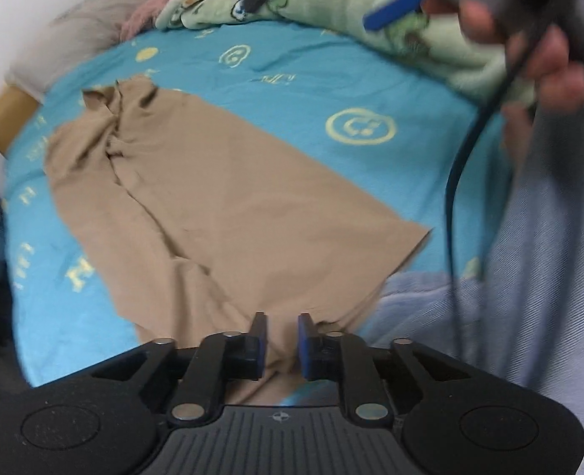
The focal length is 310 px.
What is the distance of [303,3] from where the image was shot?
0.45 metres

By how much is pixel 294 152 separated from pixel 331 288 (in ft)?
0.49

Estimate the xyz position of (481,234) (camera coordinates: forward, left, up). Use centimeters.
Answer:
(22.8, -15.9, 0.4)

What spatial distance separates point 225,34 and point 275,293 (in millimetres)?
639

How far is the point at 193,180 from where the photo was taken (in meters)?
0.33

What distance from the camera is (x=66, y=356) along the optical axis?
0.26m

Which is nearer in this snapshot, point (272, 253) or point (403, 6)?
point (403, 6)

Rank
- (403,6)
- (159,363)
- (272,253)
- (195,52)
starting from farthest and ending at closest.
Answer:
(195,52)
(272,253)
(403,6)
(159,363)

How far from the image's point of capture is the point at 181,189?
0.33m

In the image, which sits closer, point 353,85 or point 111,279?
point 111,279

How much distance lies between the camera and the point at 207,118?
378 mm

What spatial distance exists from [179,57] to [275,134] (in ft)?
1.53

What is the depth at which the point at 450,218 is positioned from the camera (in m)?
0.24

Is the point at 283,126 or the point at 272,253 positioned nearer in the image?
the point at 272,253

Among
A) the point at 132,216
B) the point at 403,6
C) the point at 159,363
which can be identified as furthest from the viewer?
the point at 132,216

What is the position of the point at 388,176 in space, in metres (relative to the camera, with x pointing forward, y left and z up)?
(0.283, -0.092, 0.058)

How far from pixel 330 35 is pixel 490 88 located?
12.23 inches

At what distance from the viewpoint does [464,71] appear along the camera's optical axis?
11.76 inches

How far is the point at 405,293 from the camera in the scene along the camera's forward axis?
21.2 centimetres

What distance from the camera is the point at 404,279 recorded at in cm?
21.8

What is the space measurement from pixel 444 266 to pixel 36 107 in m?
1.24

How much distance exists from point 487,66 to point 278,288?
331 millimetres

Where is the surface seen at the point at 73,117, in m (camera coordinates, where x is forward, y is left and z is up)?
(0.596, 0.541, 0.304)
